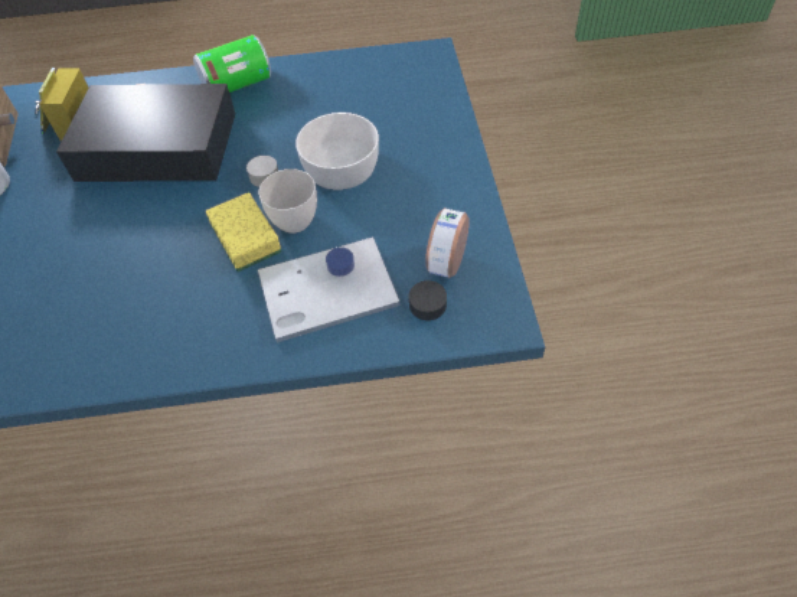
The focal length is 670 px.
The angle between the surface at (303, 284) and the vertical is 90 degrees.
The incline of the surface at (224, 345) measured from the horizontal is 0 degrees.
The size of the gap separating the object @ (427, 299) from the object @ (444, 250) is 0.010 m.
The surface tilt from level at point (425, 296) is 0 degrees.
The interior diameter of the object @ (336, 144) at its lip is 0.116 m.
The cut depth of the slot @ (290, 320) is 0.006 m.
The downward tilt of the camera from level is 55 degrees.
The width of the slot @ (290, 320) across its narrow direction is 0.018 m.
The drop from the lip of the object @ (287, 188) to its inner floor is 0.062 m.
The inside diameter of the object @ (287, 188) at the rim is 0.074 m.
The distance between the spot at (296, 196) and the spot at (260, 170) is 0.076 m.
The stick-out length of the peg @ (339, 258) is 0.015 m.
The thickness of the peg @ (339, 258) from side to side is 0.037 m.
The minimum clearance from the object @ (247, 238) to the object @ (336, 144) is 0.088 m.
